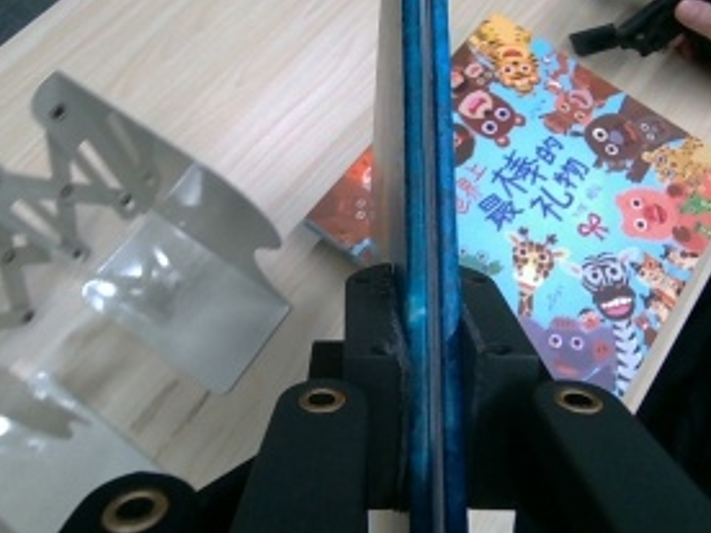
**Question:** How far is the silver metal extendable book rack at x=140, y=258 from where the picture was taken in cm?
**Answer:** Approximately 43.0 centimetres.

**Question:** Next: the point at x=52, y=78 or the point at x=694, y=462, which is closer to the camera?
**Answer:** It looks like the point at x=52, y=78 is nearer.

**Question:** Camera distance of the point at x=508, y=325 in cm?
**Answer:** I'd say 8.5 centimetres.

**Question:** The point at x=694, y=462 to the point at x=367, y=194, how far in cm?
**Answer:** Close to 35.6 centimetres.

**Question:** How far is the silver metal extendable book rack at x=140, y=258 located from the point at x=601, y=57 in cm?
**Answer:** Just about 44.9 centimetres.

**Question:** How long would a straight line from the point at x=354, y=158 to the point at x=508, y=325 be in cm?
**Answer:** Roughly 40.1 centimetres.

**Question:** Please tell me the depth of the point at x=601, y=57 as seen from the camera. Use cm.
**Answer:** Approximately 52.2 centimetres.

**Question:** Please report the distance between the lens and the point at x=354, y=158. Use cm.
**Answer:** The camera is 47.2 centimetres from the point at x=354, y=158.

